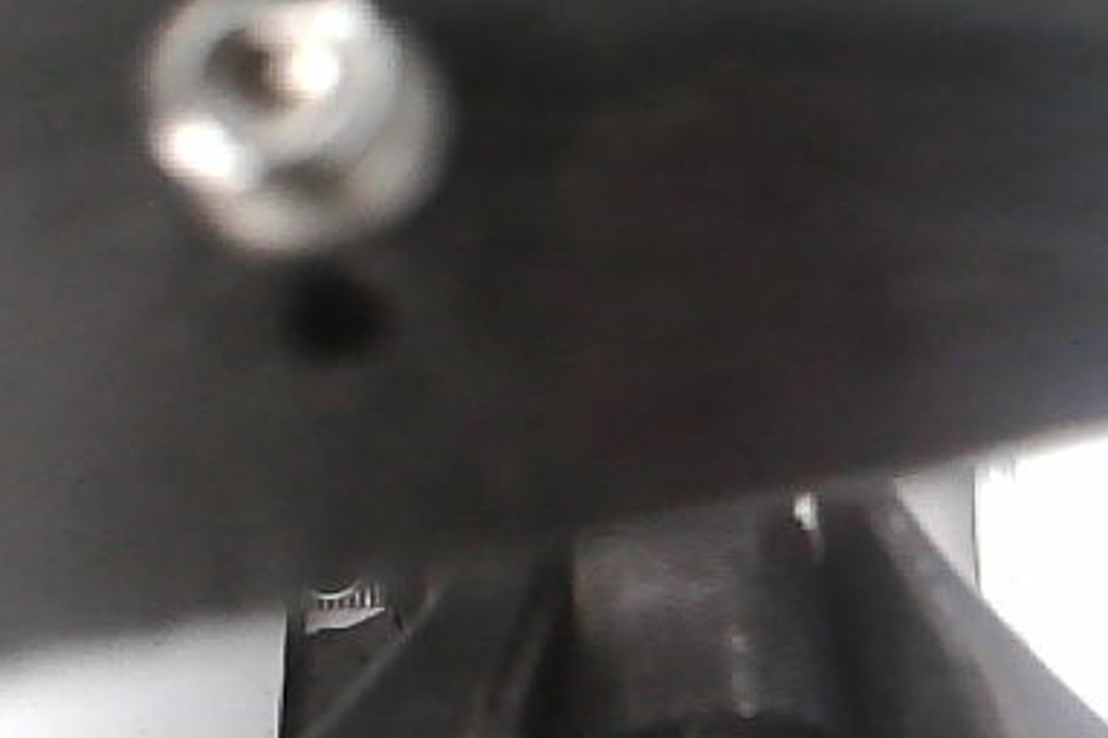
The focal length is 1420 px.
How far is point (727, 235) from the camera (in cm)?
12.2
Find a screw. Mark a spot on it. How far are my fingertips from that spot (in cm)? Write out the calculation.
Where the fingertips would meet: at (713, 586), depth ≈ 11.7 cm
Screw: at (296, 108), depth ≈ 13.6 cm
Ahead = object depth - fingertip depth = 13.6 - 11.7 = 1.9 cm
Right of the fingertips ≈ -3.9 cm
Down from the fingertips ≈ -4.0 cm
Total distance = √(ahead² + right² + down²) = √(1.9² + (-3.9)² + (-4.0)²) = 5.9 cm
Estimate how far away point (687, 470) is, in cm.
11.3
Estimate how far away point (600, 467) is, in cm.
11.4
